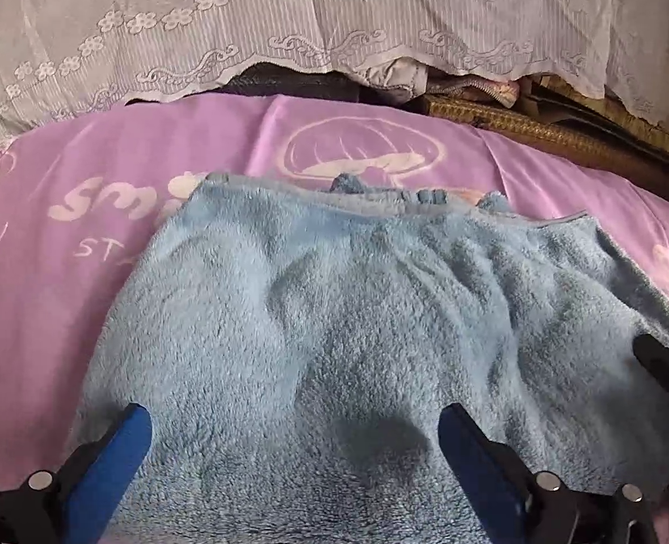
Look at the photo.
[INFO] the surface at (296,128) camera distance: 35.4 cm.
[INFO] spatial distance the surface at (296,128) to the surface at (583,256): 29.9 cm.
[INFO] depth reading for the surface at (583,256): 20.5 cm.
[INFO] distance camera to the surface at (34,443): 11.1 cm.
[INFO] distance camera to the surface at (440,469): 10.8 cm.
